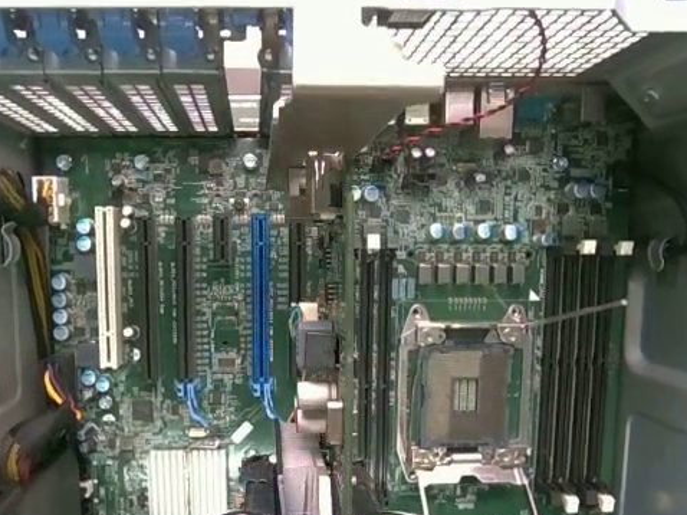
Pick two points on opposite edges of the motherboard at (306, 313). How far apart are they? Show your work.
Real size ≈ 31.8 cm
Edges: (52, 302), (620, 327)
Apparent size = √((620 − 52)² + (327 − 302)²) = 569 px
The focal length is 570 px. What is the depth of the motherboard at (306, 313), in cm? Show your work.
Depth = focal length × real size ÷ apparent size = 570 × 31.8 ÷ 569 = 31.9 cm
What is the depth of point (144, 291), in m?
0.31
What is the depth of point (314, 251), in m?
0.31
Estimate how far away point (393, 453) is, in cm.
32.4
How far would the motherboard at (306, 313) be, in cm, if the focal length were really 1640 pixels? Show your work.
Depth = focal length × real size ÷ apparent size = 1640 × 31.8 ÷ 569 = 91.7 cm
